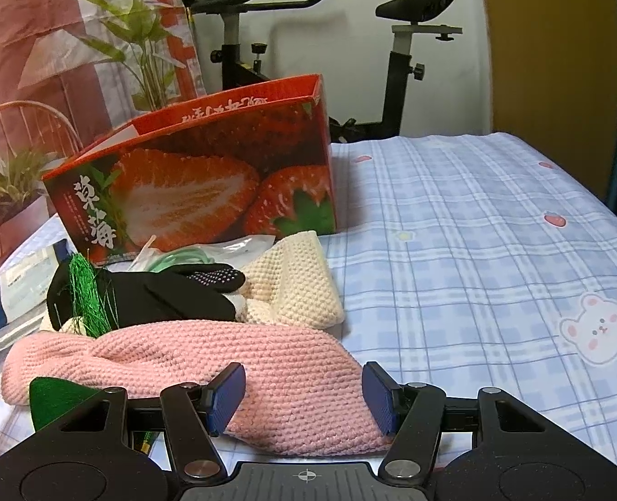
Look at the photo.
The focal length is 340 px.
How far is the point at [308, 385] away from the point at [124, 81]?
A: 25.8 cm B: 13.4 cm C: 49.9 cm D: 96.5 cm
D
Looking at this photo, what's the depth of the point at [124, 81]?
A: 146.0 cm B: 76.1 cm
B
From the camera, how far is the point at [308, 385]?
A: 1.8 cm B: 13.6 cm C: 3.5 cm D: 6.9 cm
B
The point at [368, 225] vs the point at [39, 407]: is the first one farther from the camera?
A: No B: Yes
B
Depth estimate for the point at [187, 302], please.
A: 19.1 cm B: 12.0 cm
A
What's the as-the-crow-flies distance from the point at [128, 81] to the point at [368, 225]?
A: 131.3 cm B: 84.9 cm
B
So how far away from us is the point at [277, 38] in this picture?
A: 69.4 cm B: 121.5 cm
B
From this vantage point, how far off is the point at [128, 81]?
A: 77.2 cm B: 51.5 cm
A
